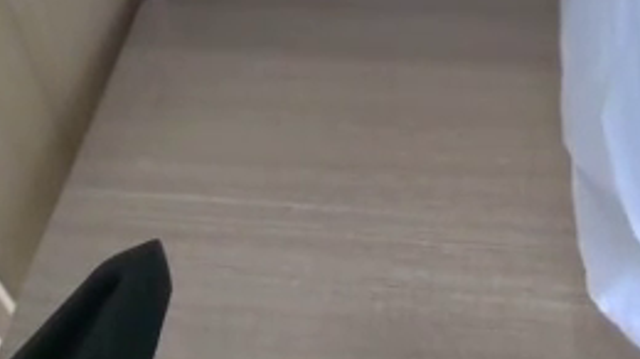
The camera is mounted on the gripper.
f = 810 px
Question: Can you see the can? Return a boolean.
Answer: false

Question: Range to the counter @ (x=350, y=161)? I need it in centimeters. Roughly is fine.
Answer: 51 cm

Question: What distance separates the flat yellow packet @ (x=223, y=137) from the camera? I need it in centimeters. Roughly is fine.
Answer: no flat yellow packet in this image

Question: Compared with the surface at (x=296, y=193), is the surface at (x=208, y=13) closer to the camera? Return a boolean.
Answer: false

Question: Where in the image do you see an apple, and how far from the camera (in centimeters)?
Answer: not in frame

